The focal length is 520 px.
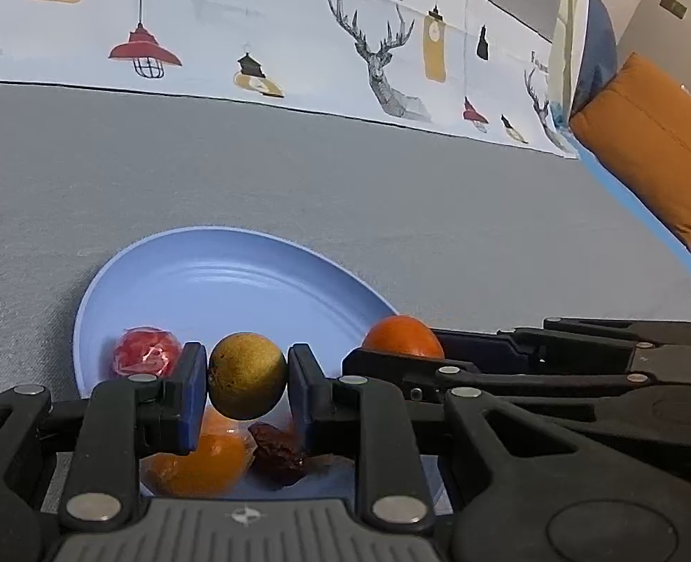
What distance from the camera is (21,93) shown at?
343mm

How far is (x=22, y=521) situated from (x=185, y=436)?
0.166 ft

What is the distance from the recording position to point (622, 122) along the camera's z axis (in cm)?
137.3

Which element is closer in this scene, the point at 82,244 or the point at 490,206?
the point at 82,244

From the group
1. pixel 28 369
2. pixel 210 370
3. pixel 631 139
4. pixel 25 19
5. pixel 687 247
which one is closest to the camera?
pixel 210 370

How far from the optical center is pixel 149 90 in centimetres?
44.6

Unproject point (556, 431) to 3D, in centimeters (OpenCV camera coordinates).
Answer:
(3.9, 2.7, 8.6)

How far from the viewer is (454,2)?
33.09 inches

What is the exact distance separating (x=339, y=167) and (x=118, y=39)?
26.5 cm

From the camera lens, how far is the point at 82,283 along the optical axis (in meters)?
0.254

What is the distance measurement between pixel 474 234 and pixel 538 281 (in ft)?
0.294

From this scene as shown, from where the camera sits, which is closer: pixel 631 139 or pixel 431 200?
pixel 431 200

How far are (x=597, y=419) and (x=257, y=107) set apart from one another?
1.594 ft

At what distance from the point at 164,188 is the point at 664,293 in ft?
2.703

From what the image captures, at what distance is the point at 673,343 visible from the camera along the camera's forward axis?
18.6cm

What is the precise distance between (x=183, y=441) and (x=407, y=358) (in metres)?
0.097

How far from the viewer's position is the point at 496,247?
553mm

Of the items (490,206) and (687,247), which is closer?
(490,206)

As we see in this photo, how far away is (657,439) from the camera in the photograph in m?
0.108

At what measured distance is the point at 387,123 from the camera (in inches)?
26.77

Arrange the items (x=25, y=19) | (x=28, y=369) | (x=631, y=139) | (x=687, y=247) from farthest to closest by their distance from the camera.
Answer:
(x=631, y=139), (x=687, y=247), (x=25, y=19), (x=28, y=369)

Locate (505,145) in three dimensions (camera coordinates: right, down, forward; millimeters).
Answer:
(309, -246, 929)

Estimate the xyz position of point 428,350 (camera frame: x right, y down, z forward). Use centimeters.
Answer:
(3.3, 2.7, 20.2)
